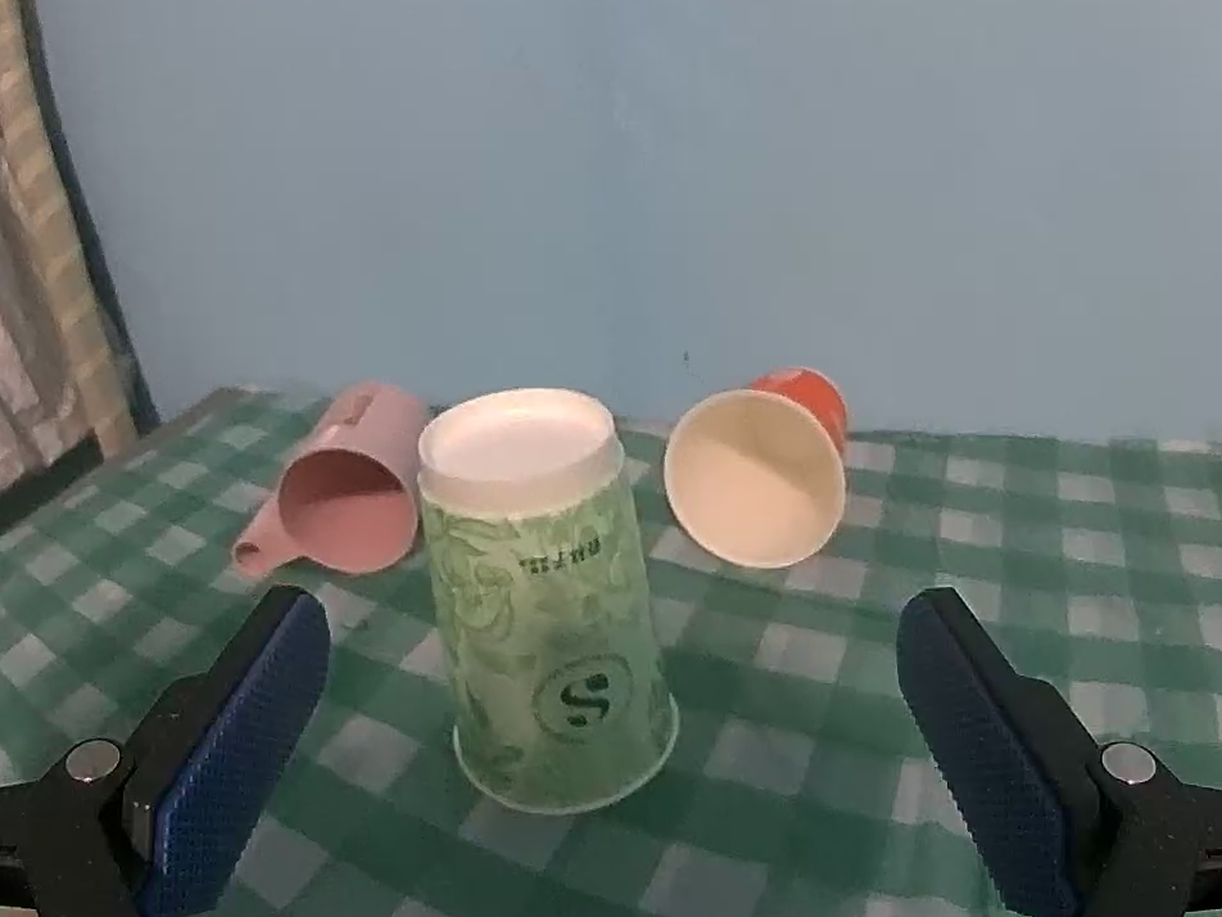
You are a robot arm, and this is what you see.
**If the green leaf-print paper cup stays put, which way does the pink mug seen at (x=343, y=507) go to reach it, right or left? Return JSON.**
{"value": "right"}

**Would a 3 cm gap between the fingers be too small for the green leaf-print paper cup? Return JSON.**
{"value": true}

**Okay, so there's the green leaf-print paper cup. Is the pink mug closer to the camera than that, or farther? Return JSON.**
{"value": "farther"}

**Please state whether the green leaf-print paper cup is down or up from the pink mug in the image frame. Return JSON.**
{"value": "down"}

